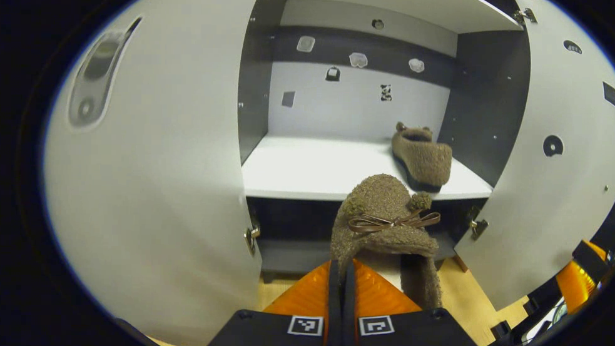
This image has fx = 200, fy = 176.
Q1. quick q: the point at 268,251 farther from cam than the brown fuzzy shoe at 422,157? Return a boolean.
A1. True

